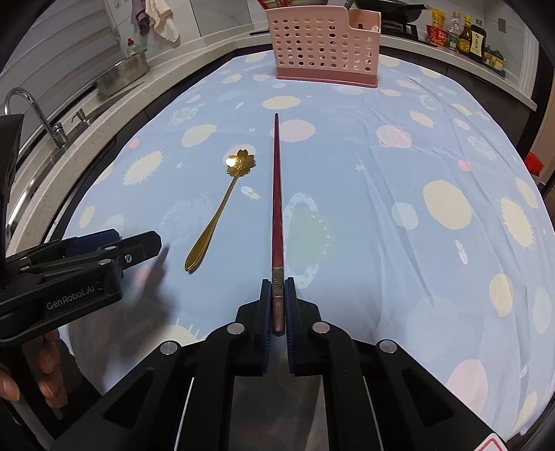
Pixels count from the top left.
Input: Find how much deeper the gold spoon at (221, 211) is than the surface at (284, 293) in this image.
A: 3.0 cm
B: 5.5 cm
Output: B
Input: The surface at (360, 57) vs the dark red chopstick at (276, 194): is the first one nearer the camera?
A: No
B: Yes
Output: A
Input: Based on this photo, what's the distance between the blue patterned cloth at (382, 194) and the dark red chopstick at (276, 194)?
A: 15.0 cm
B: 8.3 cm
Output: B
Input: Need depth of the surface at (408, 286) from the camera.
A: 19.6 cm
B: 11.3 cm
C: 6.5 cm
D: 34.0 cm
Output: B
